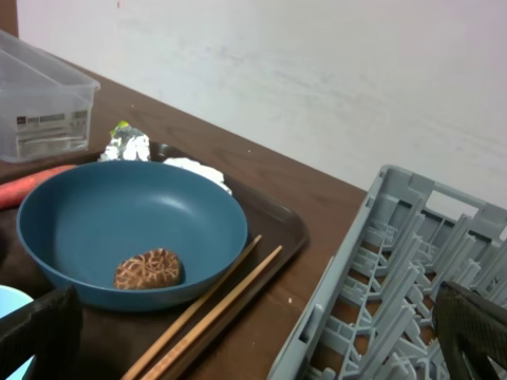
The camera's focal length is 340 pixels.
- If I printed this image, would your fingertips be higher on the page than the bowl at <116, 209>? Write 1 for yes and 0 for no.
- 0
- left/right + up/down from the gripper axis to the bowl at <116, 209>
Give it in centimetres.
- 16.2 cm left and 10.9 cm down
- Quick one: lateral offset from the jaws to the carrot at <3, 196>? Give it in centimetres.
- 25.9 cm left
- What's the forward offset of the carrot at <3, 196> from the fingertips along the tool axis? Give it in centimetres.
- 23.3 cm
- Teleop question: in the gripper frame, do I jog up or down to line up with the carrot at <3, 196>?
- down
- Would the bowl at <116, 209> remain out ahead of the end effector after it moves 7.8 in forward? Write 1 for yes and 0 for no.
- 1
